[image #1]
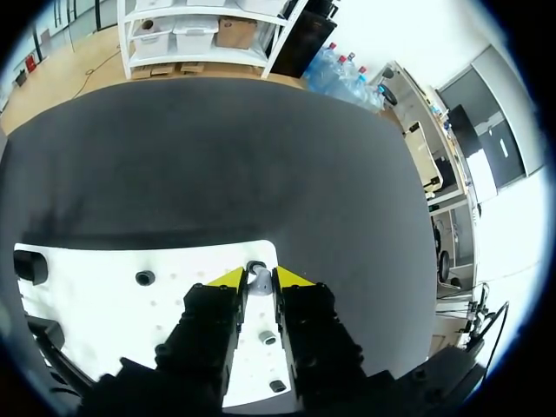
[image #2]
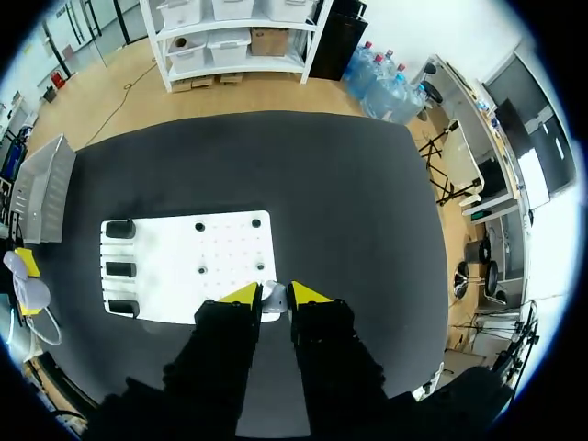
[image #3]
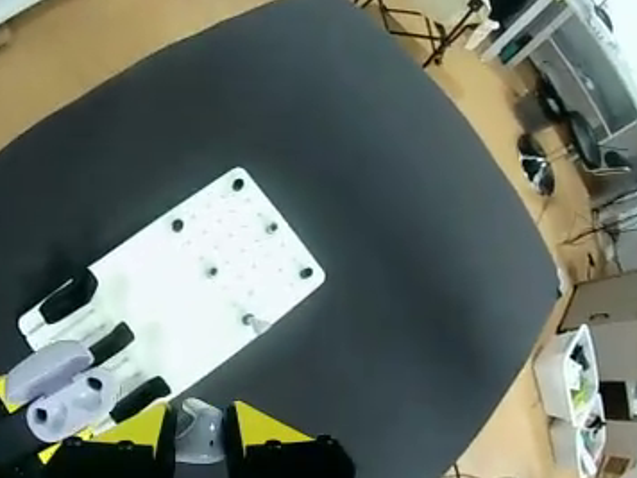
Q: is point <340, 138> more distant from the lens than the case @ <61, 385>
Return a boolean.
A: true
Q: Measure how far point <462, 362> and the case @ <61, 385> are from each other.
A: 474 millimeters
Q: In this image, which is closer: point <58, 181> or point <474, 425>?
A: point <58, 181>
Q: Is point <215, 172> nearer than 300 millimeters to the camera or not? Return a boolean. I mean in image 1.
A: true
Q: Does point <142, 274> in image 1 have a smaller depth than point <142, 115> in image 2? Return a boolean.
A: true
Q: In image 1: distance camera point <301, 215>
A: 164 millimeters
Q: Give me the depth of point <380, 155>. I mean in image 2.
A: 349 millimeters
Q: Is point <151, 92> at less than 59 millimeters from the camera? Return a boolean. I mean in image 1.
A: false
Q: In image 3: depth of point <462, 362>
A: 473 millimeters
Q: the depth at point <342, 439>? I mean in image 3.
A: 389 millimeters
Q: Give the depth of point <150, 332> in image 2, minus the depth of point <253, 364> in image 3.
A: -164 millimeters
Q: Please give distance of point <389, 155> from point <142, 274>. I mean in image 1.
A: 363 millimeters
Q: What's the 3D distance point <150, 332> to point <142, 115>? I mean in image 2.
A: 1615 millimeters
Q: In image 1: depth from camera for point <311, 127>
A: 203 millimeters
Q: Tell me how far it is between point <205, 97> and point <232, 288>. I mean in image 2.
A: 1481 millimeters
